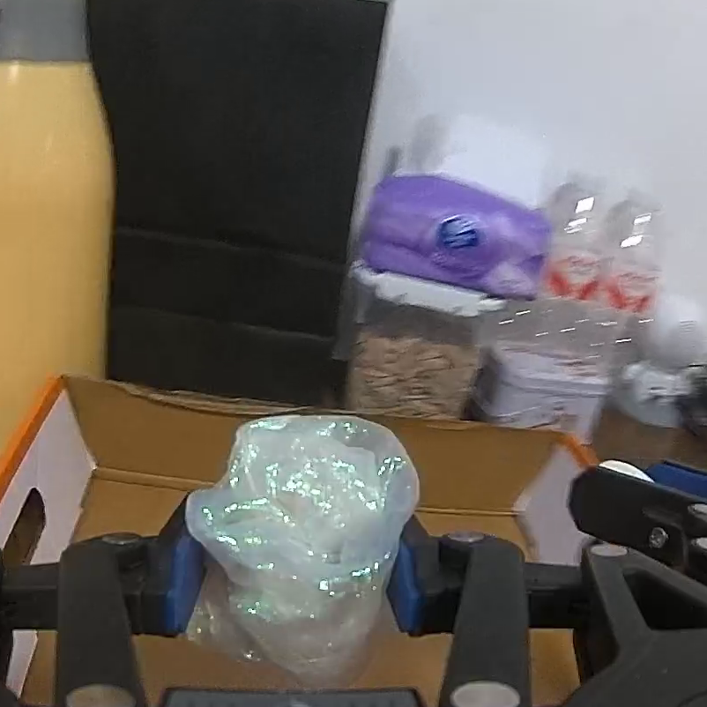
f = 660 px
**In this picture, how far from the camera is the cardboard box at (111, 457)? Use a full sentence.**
From the viewpoint of this photo, the cardboard box at (111, 457) is 15.5 in away.

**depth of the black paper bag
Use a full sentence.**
Seen from the camera, the black paper bag lies at a depth of 17.6 in.

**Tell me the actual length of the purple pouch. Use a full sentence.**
In real life, the purple pouch is about 5.3 in long.

